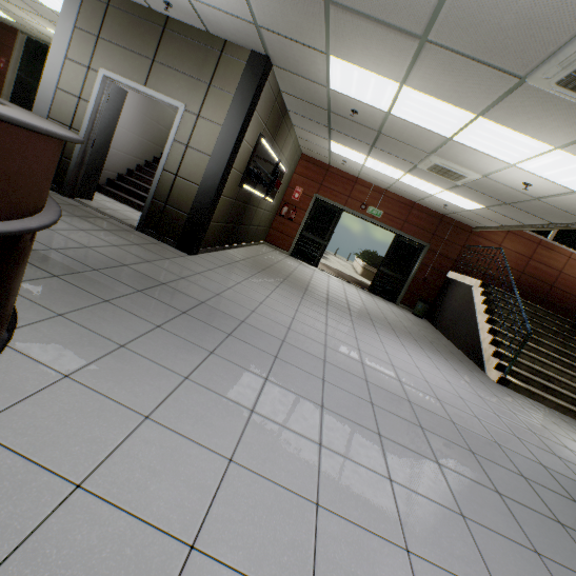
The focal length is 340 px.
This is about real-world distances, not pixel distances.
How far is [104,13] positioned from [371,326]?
6893 millimetres

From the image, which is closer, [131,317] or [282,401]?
[282,401]

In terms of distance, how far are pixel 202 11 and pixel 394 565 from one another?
237 inches

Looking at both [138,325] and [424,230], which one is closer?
[138,325]

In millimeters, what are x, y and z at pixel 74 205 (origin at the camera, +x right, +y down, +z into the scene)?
(-3471, -1342, 5394)

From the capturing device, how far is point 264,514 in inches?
62.6

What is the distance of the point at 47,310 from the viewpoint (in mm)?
2353

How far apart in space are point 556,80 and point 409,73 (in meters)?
1.50

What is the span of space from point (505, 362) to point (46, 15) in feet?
43.8

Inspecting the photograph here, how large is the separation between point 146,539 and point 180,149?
17.4ft

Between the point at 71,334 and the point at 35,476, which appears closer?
the point at 35,476

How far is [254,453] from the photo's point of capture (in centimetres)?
193

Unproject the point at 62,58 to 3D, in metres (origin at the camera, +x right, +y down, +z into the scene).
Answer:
(-3.67, -3.74, 5.32)

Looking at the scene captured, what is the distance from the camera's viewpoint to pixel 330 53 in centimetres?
408

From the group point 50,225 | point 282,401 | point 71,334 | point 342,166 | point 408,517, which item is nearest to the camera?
point 50,225

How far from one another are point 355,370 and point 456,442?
1.16 metres

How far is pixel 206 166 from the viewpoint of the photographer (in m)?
5.31

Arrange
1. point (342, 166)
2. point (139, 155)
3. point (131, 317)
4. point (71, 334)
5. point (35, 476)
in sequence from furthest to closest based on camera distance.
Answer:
point (342, 166) → point (139, 155) → point (131, 317) → point (71, 334) → point (35, 476)

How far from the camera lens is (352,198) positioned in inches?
436

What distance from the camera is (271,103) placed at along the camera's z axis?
6027 millimetres

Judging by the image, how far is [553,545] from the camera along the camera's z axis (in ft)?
7.71

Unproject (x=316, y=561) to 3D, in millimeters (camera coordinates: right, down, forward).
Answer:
(121, 1166, 1486)

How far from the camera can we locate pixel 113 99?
18.6ft
